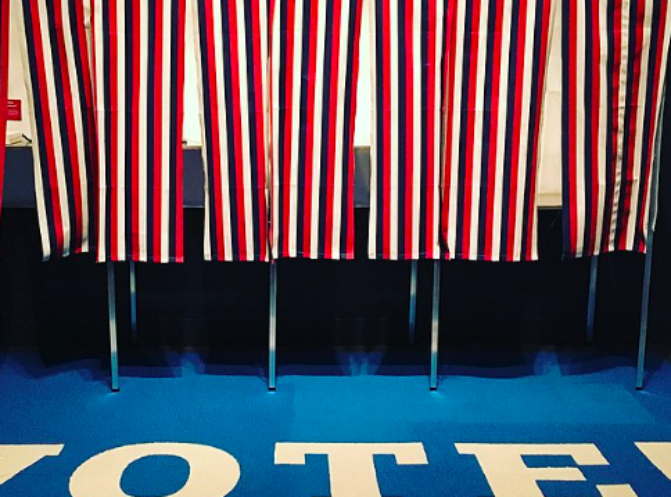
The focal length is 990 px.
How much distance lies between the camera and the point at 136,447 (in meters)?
3.86

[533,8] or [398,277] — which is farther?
[398,277]

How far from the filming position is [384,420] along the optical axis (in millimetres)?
4183

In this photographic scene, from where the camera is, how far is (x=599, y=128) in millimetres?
4331

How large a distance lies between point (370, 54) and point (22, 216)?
6.66ft

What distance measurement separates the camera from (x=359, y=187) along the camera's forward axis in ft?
15.0

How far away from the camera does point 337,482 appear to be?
357 centimetres

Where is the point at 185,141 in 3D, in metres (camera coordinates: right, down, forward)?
(-0.72, -0.51, 4.76)

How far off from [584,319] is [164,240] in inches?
90.9

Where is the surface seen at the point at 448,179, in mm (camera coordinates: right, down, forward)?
(494, -303, 4356)

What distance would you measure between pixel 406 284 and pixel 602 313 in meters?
1.06

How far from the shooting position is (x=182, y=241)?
14.3 feet

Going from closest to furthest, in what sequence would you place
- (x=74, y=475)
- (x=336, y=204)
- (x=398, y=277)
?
(x=74, y=475) → (x=336, y=204) → (x=398, y=277)

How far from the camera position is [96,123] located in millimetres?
4235

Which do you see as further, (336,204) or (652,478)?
(336,204)

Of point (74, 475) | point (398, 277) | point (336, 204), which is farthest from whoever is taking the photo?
point (398, 277)

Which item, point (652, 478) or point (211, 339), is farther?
point (211, 339)

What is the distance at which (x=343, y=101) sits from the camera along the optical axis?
427 cm

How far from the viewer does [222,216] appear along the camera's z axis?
4350 millimetres

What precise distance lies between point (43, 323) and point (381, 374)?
1790 millimetres

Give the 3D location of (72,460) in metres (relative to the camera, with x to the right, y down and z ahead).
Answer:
(-1.00, 0.80, 3.74)

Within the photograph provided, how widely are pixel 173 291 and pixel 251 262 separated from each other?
0.43m

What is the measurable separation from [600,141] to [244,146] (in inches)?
61.0
